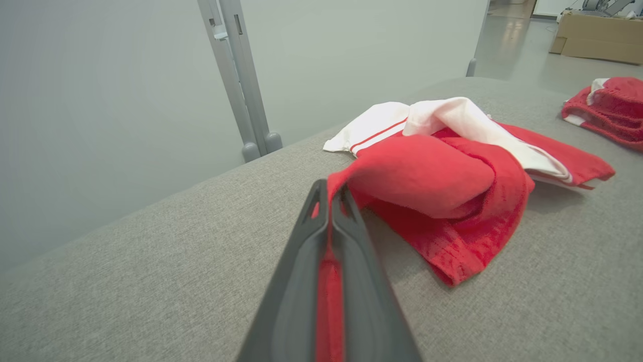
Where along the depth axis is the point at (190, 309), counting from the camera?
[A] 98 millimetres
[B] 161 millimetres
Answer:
B
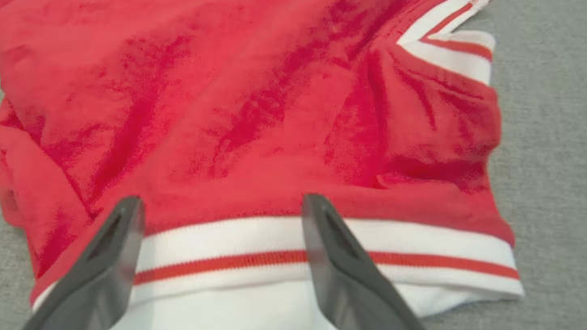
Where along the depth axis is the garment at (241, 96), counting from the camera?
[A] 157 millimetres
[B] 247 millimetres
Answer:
A
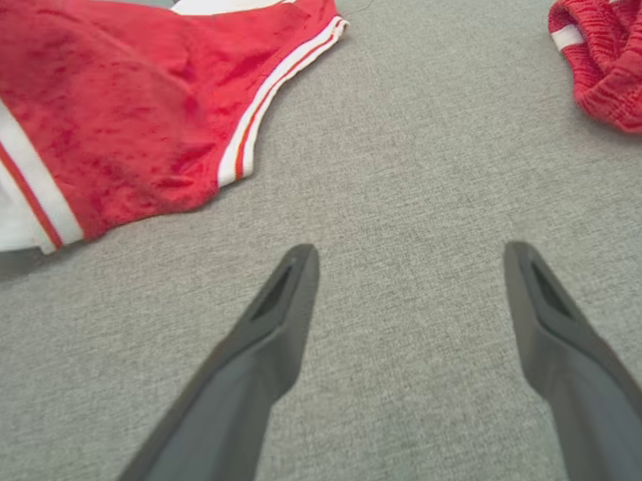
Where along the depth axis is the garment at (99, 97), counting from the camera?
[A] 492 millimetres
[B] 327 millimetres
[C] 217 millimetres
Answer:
C
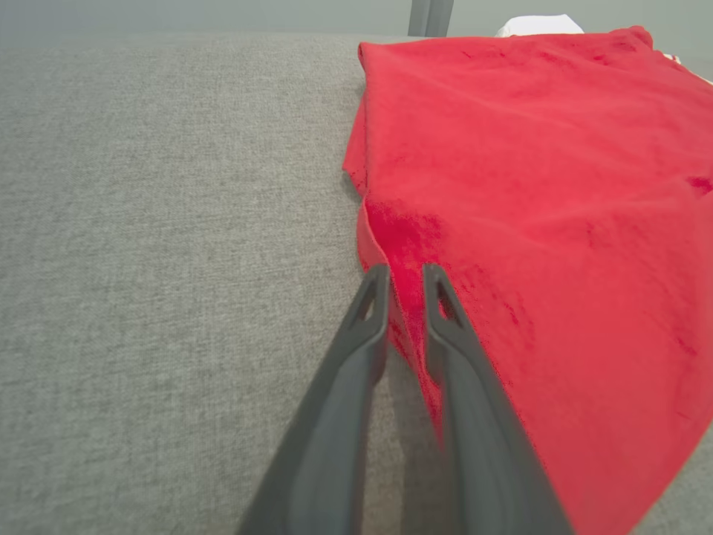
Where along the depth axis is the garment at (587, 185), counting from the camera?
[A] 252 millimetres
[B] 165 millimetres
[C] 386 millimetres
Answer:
B
